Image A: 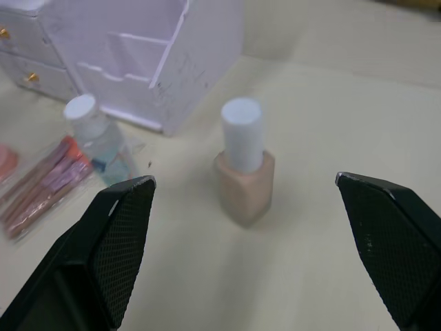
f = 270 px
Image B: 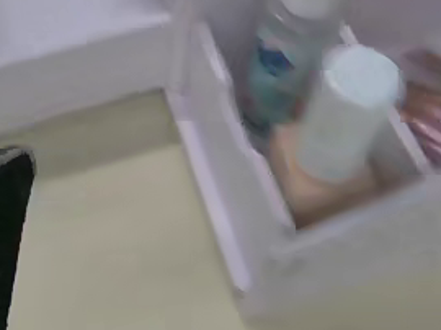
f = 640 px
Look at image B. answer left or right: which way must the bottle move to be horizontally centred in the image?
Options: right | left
left
